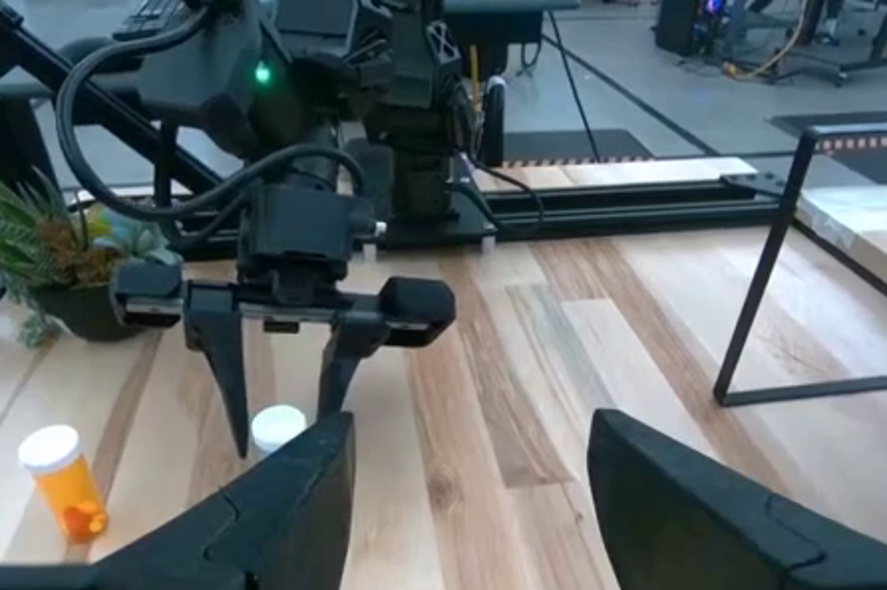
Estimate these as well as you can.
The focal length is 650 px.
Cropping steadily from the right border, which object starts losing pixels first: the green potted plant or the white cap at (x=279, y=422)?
The white cap.
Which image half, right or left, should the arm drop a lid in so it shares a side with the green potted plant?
Left.
